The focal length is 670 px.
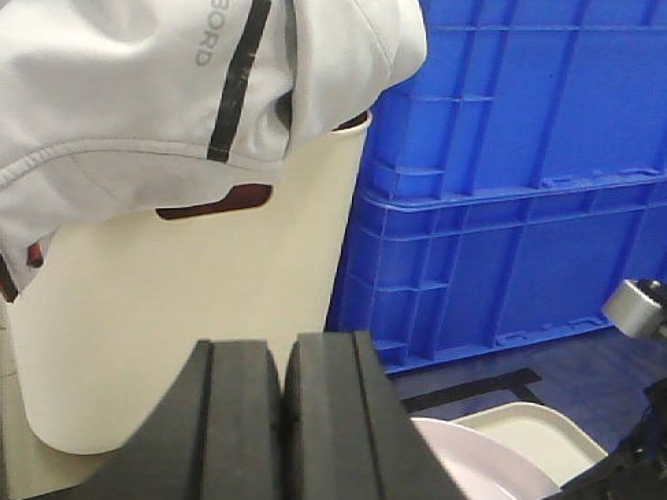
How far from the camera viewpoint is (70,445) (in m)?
0.450

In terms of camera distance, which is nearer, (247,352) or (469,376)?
(247,352)

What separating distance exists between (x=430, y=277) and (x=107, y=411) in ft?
0.873

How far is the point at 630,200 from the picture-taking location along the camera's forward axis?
0.616m

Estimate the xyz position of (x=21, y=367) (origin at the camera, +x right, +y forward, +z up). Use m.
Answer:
(-0.196, 0.419, -0.074)

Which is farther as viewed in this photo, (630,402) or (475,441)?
(630,402)

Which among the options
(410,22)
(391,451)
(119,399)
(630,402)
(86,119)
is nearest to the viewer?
(391,451)

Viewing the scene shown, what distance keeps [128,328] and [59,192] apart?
0.531 ft

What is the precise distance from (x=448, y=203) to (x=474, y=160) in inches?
1.44

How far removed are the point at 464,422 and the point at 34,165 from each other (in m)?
0.391

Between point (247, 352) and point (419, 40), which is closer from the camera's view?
point (247, 352)

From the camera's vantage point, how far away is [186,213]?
39.2cm

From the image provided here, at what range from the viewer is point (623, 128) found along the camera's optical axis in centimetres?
56.3

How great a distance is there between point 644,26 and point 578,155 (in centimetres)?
10.4

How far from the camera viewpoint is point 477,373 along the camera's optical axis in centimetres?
60.5

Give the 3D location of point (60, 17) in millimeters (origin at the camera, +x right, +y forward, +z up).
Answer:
(-113, 270, 97)

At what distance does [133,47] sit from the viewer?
25.5 cm

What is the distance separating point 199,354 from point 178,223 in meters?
0.299

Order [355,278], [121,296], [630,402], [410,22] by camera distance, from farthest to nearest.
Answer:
[630,402], [355,278], [121,296], [410,22]

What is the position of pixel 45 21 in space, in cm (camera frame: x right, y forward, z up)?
(-11.7, 26.6, 9.4)

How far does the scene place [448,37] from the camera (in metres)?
0.443

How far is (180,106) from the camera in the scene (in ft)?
0.893

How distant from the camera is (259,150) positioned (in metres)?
0.298
